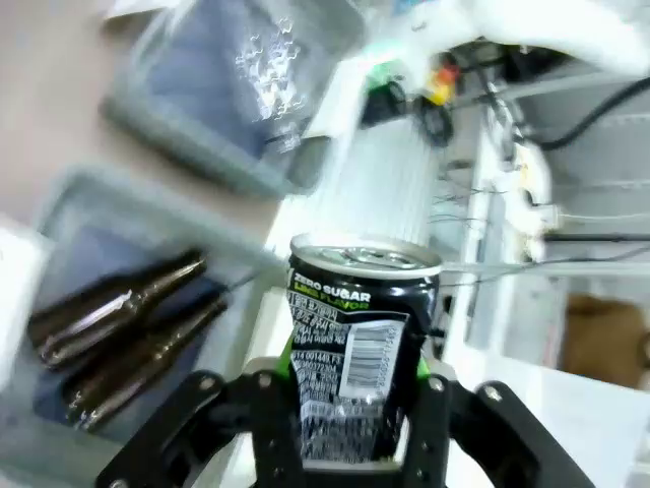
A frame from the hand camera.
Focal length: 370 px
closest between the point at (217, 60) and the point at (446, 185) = The point at (217, 60)
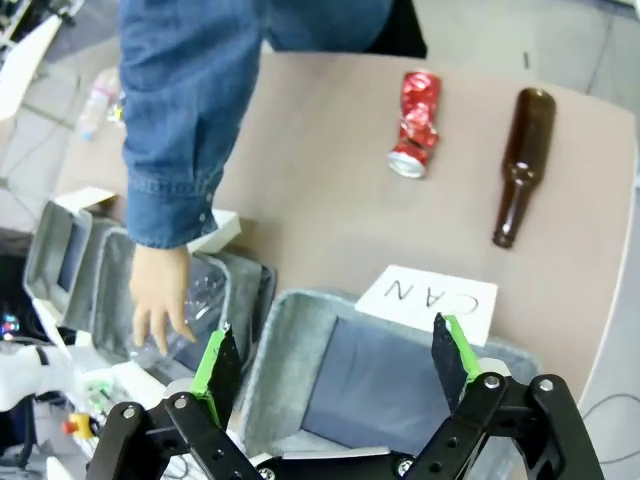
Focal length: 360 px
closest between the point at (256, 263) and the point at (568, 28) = The point at (256, 263)
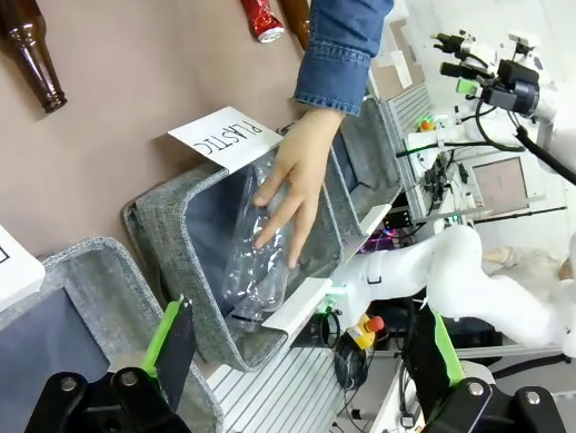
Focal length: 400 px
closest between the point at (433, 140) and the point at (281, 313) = The point at (281, 313)
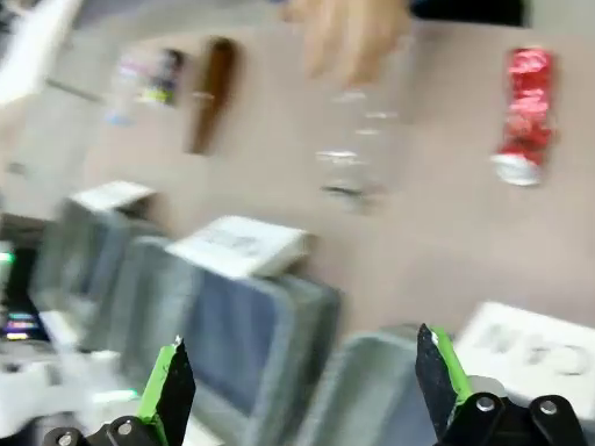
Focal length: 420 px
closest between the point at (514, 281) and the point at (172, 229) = The point at (514, 281)
